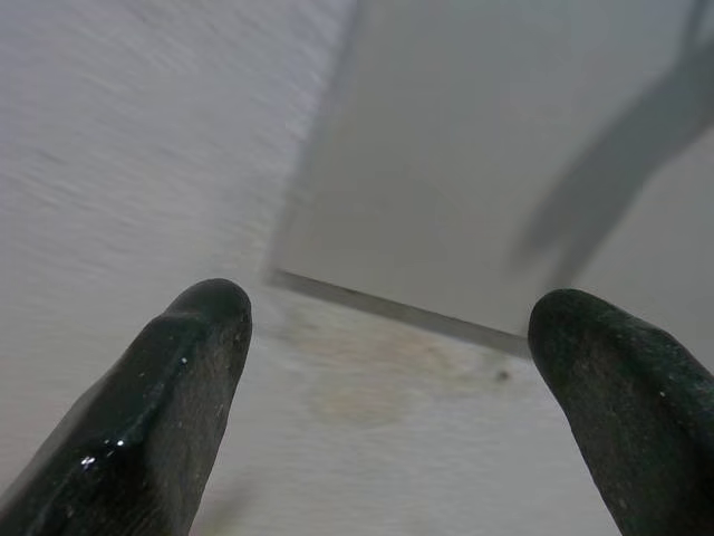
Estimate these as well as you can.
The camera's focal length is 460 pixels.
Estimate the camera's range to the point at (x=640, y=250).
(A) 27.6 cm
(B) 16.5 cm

B

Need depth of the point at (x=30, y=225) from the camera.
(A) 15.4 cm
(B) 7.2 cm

A

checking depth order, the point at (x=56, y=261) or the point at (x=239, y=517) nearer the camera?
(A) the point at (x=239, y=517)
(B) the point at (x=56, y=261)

B

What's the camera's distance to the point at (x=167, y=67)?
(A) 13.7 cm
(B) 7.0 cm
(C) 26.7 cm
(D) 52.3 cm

A

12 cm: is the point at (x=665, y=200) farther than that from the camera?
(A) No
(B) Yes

B

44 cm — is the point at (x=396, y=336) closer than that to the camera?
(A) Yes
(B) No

A

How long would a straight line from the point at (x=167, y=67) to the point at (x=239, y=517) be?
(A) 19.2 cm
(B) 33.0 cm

A

